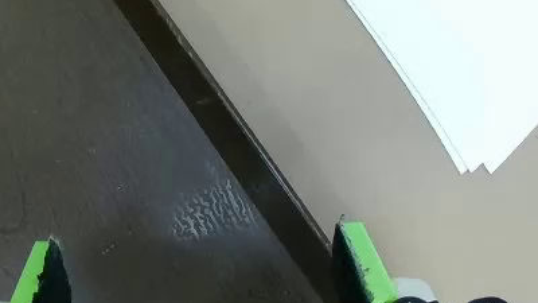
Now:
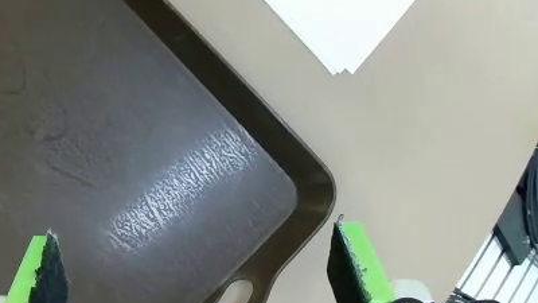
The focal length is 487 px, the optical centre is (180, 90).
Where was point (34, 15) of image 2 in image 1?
[1, 40]
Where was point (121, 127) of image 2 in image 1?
[102, 231]
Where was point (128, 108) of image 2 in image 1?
[115, 204]
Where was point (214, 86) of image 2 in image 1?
[253, 189]
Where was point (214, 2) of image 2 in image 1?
[281, 30]
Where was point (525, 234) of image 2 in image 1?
out of view
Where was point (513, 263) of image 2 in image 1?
out of view
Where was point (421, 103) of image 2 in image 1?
out of view
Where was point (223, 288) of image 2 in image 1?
out of view
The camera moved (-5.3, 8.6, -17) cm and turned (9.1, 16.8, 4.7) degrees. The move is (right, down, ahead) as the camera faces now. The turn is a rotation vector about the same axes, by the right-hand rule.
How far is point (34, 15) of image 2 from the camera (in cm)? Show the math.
In image 1: (1, 40)
Lens distortion: too large to triangulate
Depth: about 39.7 cm
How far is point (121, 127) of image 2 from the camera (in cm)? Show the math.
In image 1: (102, 231)
Lens distortion: too large to triangulate
Depth: about 37.7 cm
